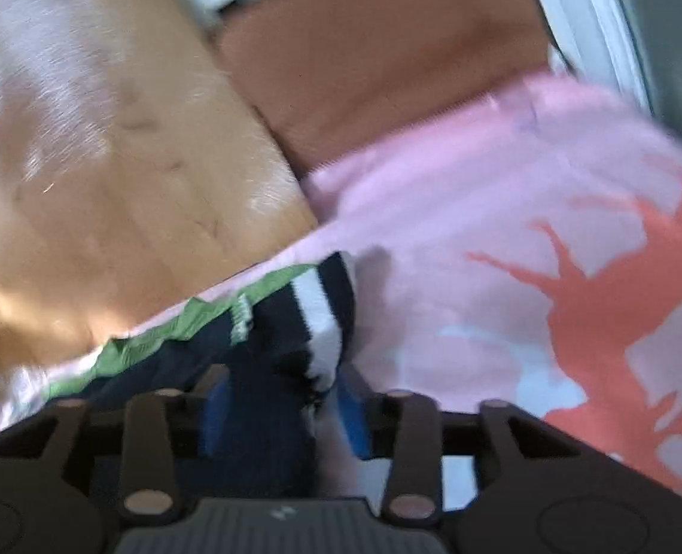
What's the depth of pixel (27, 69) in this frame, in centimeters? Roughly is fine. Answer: 37
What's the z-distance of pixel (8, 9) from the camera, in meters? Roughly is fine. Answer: 0.33
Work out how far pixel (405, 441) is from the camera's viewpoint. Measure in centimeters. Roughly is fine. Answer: 8
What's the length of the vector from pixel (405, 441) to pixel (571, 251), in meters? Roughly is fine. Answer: 0.20
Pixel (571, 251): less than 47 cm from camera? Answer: yes
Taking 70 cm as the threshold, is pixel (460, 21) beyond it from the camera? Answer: no
